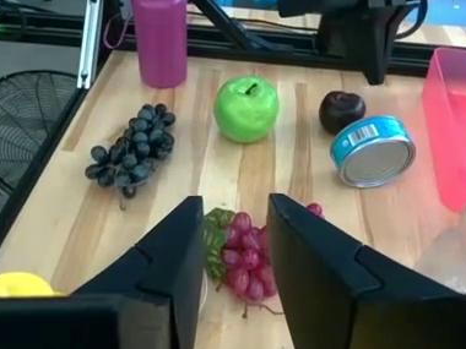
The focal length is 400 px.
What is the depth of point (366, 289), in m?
0.06
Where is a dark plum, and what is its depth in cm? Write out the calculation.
Position in the image: (342, 110)
Edges: (320, 121), (359, 96)
Span in pixels = √((359 − 320)² + (121 − 96)²) = 46 px
Physical span ≈ 5.6 cm
Distance from the camera = focal length × physical span / span in pixels = 400 × 5.6 / 46 = 48.7 cm
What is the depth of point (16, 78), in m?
1.09
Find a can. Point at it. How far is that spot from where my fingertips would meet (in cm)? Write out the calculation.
Where the fingertips would meet: at (244, 217), depth ≈ 10.9 cm
Can: at (373, 150), depth ≈ 41.4 cm
Ahead = object depth − fingertip depth = 41.4 − 10.9 = 30.5 cm
Right of the fingertips ≈ 16.4 cm
Down from the fingertips ≈ -1.7 cm
Distance = √(ahead² + right² + down²) = √(30.5² + 16.4² + (-1.7)²) = 34.7 cm
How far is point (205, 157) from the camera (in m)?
0.49
